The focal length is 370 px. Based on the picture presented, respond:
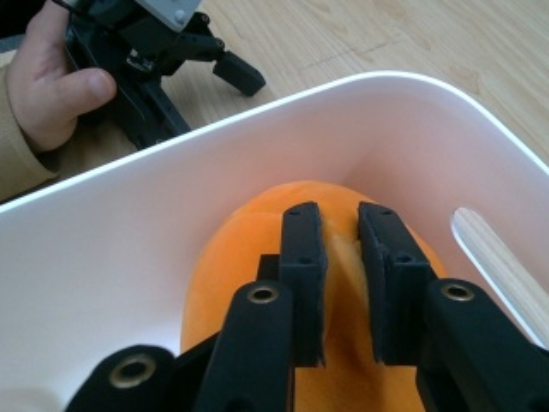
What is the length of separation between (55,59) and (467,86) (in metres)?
0.314

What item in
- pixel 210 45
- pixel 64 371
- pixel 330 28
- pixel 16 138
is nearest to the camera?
pixel 64 371

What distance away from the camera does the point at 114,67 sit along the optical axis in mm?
233

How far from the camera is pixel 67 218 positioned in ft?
0.407

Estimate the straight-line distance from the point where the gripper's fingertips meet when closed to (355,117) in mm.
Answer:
50

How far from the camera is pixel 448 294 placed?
6.6 centimetres

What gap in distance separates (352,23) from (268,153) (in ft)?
0.964

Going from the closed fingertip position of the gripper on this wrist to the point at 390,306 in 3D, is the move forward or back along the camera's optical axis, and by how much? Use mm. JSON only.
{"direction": "back", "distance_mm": 36}

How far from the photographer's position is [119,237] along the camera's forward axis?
0.142 m

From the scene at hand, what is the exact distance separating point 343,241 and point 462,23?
0.366 meters

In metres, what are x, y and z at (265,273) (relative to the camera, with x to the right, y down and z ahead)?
(-0.002, 0.015, 0.085)

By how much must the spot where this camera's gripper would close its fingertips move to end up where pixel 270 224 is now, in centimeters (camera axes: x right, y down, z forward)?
(-1.9, -0.1, 0.5)

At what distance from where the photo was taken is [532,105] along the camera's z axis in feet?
0.990

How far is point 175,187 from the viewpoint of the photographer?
0.439 ft

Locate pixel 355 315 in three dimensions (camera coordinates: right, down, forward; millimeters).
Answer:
(20, 26, 88)

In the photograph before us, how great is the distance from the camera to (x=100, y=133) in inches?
12.52

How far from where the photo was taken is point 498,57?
0.332 metres

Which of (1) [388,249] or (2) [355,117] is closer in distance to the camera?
(1) [388,249]

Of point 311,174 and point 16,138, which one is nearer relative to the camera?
point 311,174

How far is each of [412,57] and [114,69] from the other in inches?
10.08

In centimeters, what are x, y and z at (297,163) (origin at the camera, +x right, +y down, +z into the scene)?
(0.9, -1.6, 14.4)

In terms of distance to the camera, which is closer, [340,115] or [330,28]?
[340,115]

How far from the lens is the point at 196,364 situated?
0.065 meters

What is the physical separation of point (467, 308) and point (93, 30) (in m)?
0.244

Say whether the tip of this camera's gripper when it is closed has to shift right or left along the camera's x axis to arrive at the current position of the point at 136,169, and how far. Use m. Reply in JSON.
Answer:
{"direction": "left", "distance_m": 0.061}

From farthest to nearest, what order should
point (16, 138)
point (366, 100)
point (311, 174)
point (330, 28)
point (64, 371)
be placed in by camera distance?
point (330, 28) → point (16, 138) → point (64, 371) → point (311, 174) → point (366, 100)

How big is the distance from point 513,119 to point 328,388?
30.5 centimetres
